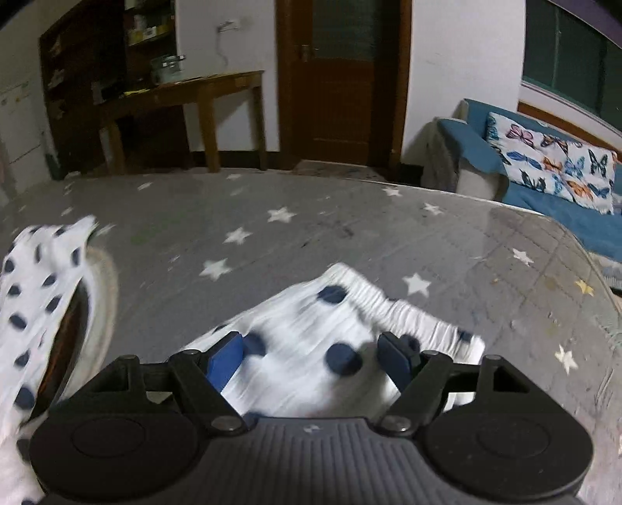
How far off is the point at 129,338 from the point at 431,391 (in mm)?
181

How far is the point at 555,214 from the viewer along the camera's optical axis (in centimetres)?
101.4

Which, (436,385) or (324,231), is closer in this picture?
(436,385)

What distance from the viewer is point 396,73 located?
5.241 feet

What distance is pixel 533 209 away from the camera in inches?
39.84

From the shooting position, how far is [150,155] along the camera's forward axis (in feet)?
7.306

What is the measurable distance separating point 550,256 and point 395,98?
1758mm

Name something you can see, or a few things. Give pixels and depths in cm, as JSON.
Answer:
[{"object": "wooden table", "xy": [194, 93], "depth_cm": 108.1}, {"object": "door", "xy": [338, 77], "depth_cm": 172.9}]

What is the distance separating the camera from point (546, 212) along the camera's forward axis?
1.011m

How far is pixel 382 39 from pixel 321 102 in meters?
0.678

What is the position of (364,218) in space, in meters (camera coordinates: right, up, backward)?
(0.051, 0.048, -0.272)

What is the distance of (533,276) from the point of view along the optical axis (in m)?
0.209

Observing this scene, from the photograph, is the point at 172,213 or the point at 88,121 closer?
the point at 172,213

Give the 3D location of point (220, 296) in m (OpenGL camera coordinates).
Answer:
(-0.063, -0.019, -0.193)

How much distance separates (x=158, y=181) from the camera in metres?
0.356

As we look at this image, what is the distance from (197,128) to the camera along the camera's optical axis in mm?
1982

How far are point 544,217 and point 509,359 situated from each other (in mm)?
274

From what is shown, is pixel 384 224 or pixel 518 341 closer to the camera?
pixel 518 341
